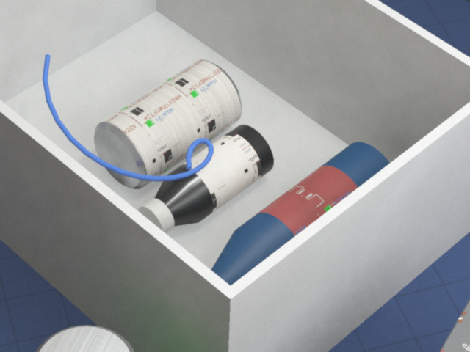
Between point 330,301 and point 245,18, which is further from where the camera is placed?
point 245,18

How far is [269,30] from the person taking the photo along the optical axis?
1213 mm

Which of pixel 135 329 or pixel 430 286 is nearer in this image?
pixel 135 329

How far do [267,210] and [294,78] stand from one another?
18.2cm

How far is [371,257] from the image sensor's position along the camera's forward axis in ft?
3.360

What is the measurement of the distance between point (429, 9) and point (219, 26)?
226mm

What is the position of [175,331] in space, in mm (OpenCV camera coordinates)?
(-43, 112, 975)

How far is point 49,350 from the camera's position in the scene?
3.041ft

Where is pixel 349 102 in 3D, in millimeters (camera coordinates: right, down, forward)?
(100, -64, 1182)

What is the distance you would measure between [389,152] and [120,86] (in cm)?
26.2

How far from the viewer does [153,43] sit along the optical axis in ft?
4.272

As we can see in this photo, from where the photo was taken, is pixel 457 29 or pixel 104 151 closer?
pixel 104 151

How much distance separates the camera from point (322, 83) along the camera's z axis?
1.197 m

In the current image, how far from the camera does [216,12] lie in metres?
1.260

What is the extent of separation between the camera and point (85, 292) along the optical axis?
3.477 feet

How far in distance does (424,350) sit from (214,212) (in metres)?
0.217

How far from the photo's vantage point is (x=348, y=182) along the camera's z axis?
1.106 m
